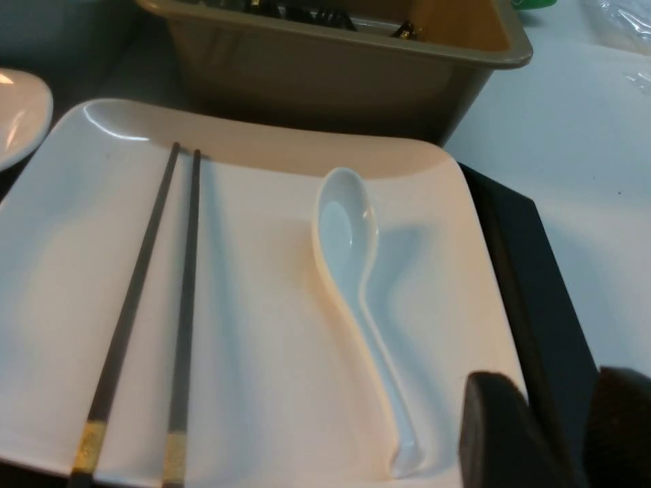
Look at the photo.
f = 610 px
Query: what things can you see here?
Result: a plate, two chopsticks, a spoon and a brown bin
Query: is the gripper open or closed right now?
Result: open
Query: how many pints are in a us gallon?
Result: 8 pints
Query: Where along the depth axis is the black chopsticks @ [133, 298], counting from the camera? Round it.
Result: 11 in
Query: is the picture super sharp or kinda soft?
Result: kinda soft
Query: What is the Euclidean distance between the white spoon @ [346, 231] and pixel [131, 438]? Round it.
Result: 6 in
